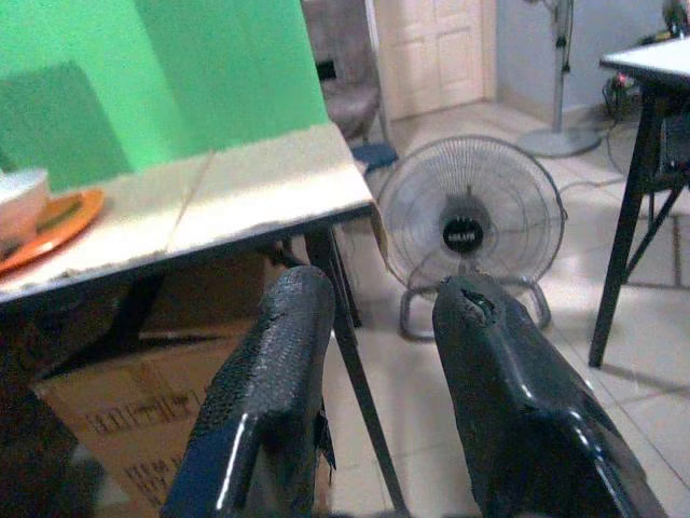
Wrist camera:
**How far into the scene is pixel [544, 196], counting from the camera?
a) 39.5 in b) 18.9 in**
a)

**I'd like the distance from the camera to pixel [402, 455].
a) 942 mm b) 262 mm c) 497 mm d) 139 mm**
a)

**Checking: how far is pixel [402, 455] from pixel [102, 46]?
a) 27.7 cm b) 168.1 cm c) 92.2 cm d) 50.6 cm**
c)

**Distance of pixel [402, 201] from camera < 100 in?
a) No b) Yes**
b)

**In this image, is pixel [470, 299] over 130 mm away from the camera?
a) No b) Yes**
a)

